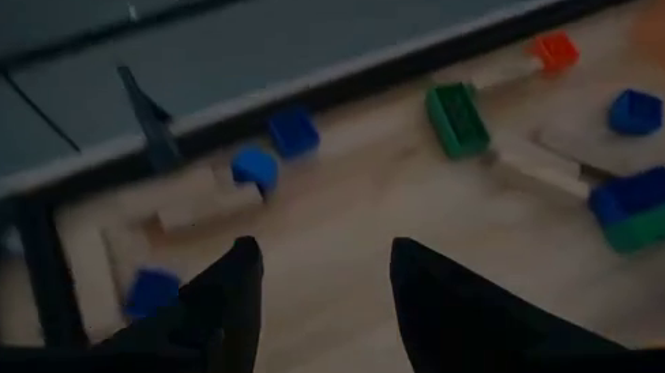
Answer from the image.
Quick check: is the green block at <458, 125> narrow enough for fingers that open to 0.8 inches? Return a boolean.
Answer: False
Along the camera's axes, how far is it from the small blue block at <637, 106> to the green block at <458, 125> in each of left/right, up/down and forward/back? (in inches)
Answer: 6.5 left, 0.8 down, 0.6 back
